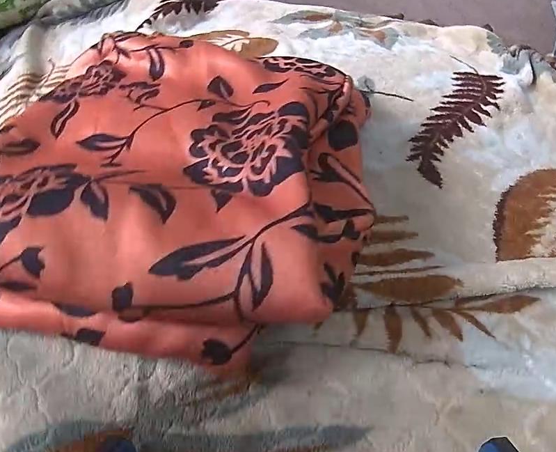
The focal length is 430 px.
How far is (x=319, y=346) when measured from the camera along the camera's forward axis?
0.189m

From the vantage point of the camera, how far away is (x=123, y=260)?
0.485 feet

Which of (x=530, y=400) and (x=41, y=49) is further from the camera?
(x=41, y=49)

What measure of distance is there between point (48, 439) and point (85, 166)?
124 millimetres

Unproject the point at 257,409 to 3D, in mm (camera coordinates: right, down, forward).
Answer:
(-9, 77, 169)

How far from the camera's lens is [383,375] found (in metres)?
0.179

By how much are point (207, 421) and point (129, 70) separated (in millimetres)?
226

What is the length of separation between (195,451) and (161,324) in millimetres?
55

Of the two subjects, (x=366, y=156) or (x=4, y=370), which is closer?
(x=4, y=370)

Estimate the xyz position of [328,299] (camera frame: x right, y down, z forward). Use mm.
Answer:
(17, 25, 146)

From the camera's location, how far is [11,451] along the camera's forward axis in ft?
0.492

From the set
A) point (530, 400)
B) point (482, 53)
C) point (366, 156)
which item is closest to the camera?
point (530, 400)

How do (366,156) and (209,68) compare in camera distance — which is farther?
(366,156)

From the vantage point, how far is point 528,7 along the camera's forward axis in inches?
18.18

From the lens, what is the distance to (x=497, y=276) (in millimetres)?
214

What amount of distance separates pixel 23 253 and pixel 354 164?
157 millimetres

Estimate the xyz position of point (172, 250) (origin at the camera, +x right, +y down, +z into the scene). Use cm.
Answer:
(-3.7, 0.8, 14.9)

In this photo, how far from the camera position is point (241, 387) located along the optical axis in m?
0.176

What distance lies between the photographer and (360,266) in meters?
0.229

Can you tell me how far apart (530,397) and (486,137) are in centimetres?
23.0

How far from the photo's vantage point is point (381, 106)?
35.0 cm

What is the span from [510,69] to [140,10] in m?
0.440

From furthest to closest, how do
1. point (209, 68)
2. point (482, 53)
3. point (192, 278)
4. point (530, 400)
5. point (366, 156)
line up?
point (482, 53) > point (366, 156) > point (209, 68) > point (530, 400) > point (192, 278)
